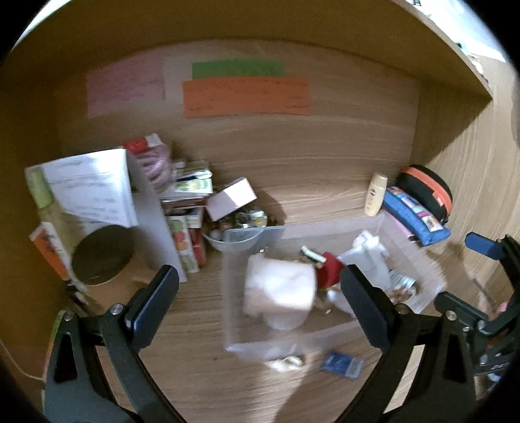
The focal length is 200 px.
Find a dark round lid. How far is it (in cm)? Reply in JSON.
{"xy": [102, 254], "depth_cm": 16.1}
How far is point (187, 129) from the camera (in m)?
0.28
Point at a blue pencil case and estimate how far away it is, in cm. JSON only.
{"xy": [416, 214], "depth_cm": 31.2}
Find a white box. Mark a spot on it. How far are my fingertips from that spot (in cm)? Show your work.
Where the fingertips would meet: pixel (259, 262), depth ≈ 13.1 cm
White box: pixel (231, 198), depth ≈ 28.4 cm
Forward = object depth - fingertip depth = 28.4 - 13.1 = 15.3 cm
Right of the fingertips ≈ -4.1 cm
Down from the fingertips ≈ -5.2 cm
Distance = √(forward² + right² + down²) = √(15.3² + (-4.1)² + (-5.2)²) = 16.7 cm
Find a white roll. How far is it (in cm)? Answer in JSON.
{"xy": [279, 293], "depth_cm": 17.4}
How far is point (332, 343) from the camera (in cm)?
17.5
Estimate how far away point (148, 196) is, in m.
0.19
